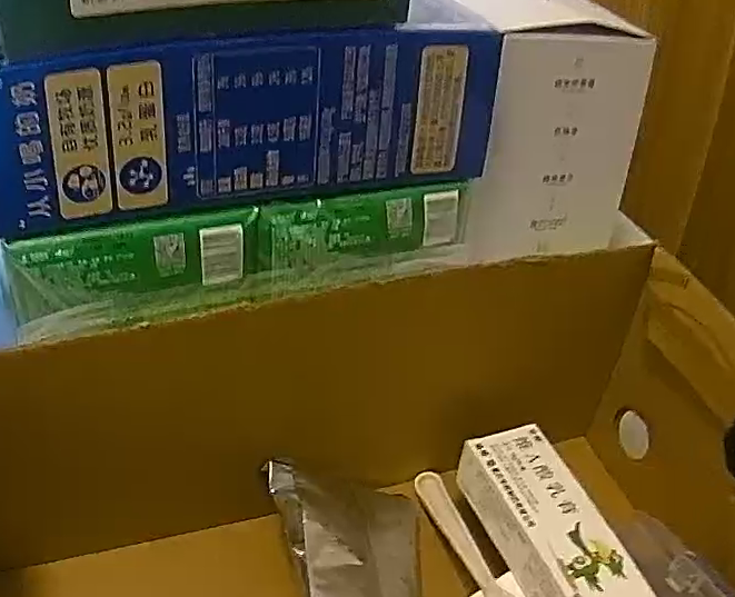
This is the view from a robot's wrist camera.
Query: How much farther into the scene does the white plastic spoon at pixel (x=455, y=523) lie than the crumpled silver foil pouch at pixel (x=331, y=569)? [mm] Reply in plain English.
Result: Just about 85 millimetres.
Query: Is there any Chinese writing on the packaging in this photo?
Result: Yes, there is.
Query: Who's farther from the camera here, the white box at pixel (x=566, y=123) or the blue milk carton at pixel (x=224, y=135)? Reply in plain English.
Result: The more distant is the white box.
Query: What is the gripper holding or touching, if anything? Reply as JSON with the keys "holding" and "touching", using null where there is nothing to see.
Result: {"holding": null, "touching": null}
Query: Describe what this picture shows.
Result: An open cardboard box holds a few small items, including a silvery pouch and a small white box with a green design, while blue, green and white packages are stacked behind it.
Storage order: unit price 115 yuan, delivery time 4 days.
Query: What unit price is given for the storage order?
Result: 115 yuan
